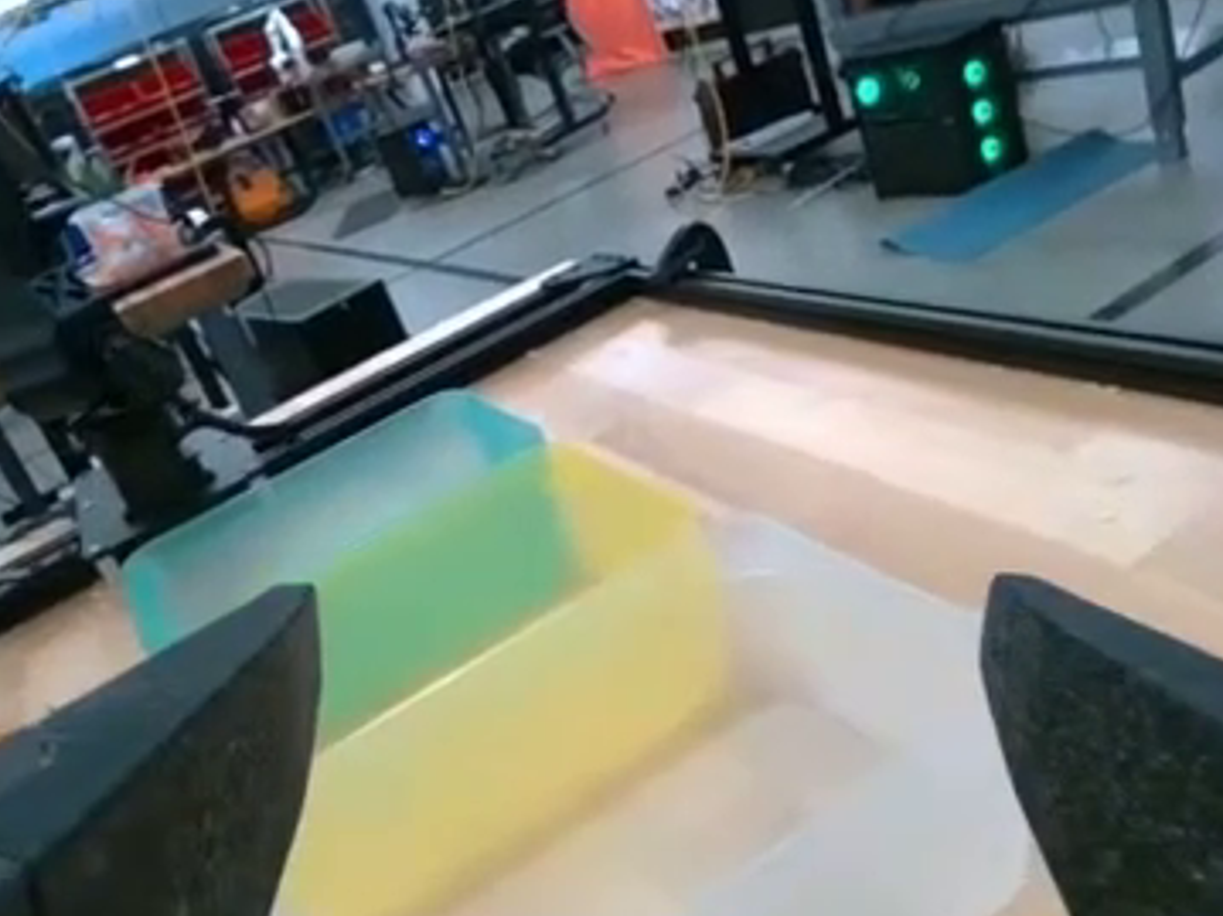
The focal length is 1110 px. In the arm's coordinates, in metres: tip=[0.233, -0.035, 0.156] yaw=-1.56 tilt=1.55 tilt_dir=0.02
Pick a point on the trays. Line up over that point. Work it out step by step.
Trays: at (648, 645)
Where the gripper would land: below the image
Gap right in the image: about -0.027 m
Gap up in the image: about 0.209 m
Image right, in the arm's axes = (cos(yaw), sin(yaw)) = (cos(-1.56), sin(-1.56)) = (0.011, -1.000)
Image up, in the arm's axes = (-sin(yaw), cos(yaw)) = (1.000, 0.011)
Move = gap right * image right + gap up * image up = -0.027 * (0.011, -1.000) + 0.209 * (1.000, 0.011) = (0.209, 0.029) m
New position = tip + move = (0.233, -0.035) + (0.209, 0.029) = (0.442, -0.006) m
Length of the move = sqrt(0.209^2 + 0.029^2) = 0.211 m
Lined up before moving (within 0.02 m)? 0.211 >= 0.02, so no
